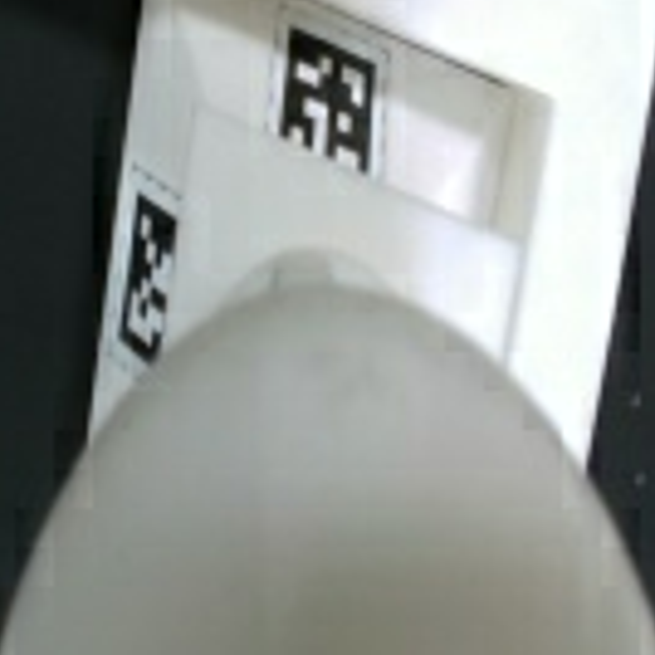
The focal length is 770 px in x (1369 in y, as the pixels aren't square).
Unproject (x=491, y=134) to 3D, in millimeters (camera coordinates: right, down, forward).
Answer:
(39, -26, 187)

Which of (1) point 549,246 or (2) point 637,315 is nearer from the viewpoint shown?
(1) point 549,246

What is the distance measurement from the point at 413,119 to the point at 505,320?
0.053 metres

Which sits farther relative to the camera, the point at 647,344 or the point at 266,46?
the point at 647,344

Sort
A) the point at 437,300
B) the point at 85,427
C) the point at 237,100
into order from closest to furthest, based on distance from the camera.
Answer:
1. the point at 437,300
2. the point at 237,100
3. the point at 85,427

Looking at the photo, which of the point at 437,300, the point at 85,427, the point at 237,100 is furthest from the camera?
the point at 85,427

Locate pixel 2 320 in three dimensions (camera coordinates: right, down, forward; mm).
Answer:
(-80, -1, 184)

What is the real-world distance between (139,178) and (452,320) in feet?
0.257

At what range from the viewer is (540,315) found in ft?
0.564

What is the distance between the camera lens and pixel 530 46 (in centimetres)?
16.5

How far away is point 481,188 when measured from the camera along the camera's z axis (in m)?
0.188

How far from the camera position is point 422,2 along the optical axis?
0.161m

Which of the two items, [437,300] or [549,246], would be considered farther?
[549,246]

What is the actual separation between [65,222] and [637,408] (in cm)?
14.9

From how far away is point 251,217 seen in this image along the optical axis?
12.6 centimetres

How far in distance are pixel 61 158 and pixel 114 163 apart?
0.013 m

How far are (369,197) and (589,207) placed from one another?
6.5cm

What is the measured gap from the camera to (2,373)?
0.186m

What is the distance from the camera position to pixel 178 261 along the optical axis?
126mm

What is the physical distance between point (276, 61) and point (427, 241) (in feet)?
0.187

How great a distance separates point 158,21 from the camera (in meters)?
0.171

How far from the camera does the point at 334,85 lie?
17.7 centimetres

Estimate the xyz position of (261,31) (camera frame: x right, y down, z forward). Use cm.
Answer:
(-1.5, -3.8, 17.3)
